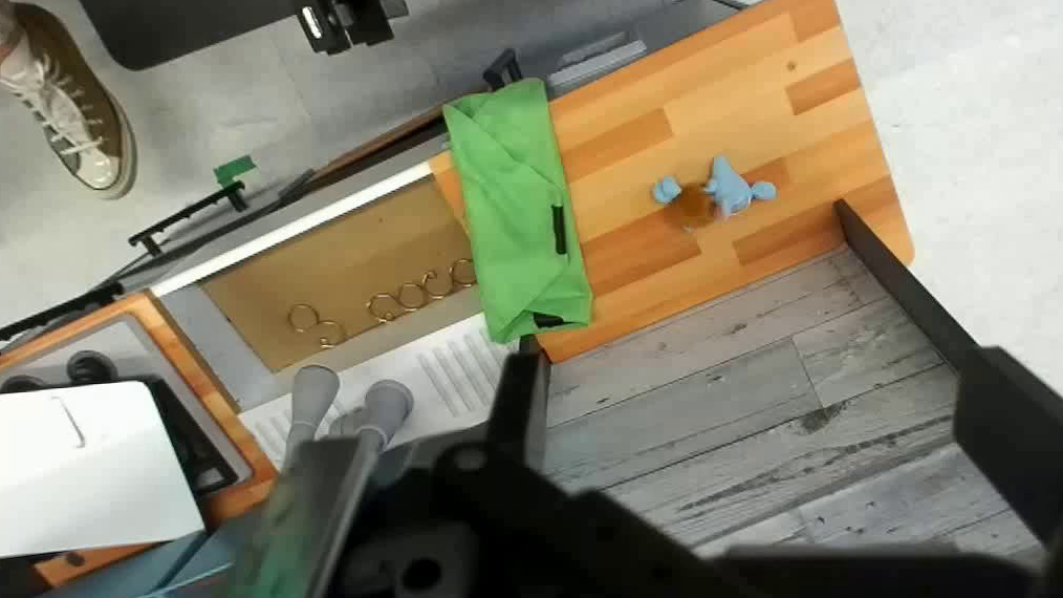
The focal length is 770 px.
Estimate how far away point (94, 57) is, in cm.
125.1
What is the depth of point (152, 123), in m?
1.296
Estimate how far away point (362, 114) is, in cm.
129.7
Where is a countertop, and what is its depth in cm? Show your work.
Pixel: (735, 114)
Endpoints: (573, 203), (871, 118)
Apparent size = sqrt((871 - 573)^2 + (203 - 118)^2) = 310 px
Real size ≈ 28.8 cm
Distance from the camera = focal length * real size / apparent size = 770 * 28.8 / 310 = 71.5 cm
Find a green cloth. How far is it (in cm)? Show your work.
Pixel: (514, 207)
Endpoints: (491, 92), (544, 331)
Apparent size = sqrt((544 - 491)^2 + (331 - 92)^2) = 245 px
Real size ≈ 23.7 cm
Distance from the camera = focal length * real size / apparent size = 770 * 23.7 / 245 = 74.5 cm
